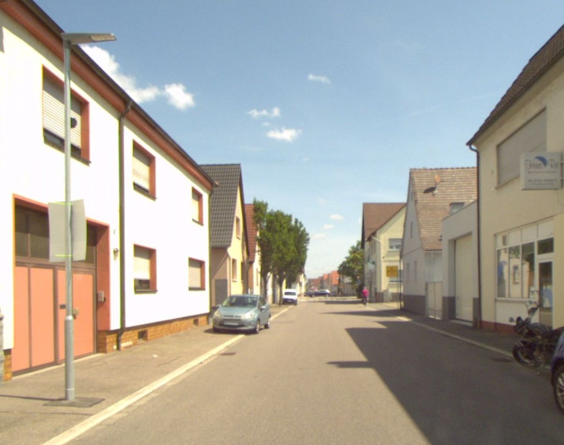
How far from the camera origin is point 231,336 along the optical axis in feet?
56.2

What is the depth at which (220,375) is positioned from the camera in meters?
9.59

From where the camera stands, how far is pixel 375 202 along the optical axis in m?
68.9

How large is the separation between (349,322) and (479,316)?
22.4 ft

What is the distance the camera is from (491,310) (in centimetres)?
1611

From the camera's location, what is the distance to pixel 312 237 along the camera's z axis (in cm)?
4569

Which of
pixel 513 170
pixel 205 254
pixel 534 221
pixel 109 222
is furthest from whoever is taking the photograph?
pixel 205 254

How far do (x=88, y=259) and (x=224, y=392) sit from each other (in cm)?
582

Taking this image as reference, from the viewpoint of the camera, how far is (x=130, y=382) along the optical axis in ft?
28.4

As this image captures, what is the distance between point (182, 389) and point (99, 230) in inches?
196

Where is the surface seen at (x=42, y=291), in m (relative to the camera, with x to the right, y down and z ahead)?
(-4.66, 1.38, 9.55)

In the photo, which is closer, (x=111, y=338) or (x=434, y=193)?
(x=111, y=338)

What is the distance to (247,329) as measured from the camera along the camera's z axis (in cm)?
1700

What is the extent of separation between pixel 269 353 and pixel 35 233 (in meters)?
6.21

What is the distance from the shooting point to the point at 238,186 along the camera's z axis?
30.7 meters

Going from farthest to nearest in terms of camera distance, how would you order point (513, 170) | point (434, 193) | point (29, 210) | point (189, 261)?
point (434, 193) → point (189, 261) → point (513, 170) → point (29, 210)

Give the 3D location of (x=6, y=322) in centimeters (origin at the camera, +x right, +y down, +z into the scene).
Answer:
(-450, 167, 797)

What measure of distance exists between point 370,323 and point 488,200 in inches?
314

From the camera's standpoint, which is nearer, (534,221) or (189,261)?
(534,221)

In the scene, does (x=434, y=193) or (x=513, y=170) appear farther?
(x=434, y=193)

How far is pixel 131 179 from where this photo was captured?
45.2 feet

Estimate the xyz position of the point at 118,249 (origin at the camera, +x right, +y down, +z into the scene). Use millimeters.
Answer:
(-4064, 737, 12278)

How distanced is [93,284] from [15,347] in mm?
3226
